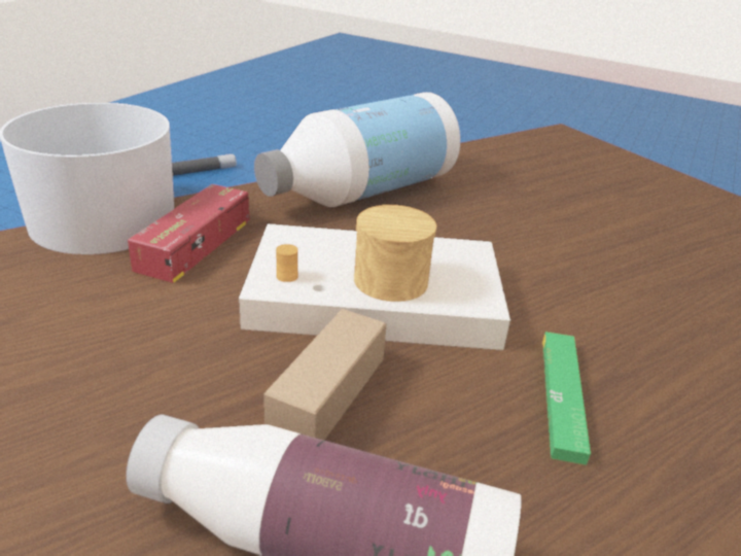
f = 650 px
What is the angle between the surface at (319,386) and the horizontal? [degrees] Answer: 0
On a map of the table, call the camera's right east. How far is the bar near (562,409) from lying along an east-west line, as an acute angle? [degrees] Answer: 79
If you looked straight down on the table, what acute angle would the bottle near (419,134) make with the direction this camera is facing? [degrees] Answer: 48
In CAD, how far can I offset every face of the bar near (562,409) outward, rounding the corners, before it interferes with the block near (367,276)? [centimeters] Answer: 2.2
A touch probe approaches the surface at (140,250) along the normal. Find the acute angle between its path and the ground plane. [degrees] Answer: 0
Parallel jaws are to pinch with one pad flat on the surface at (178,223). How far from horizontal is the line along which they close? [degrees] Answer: 90
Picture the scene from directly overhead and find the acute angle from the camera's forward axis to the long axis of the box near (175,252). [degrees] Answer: 18
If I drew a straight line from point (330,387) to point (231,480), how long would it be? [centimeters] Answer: 7.3
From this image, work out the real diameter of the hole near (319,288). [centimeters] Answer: 0.8
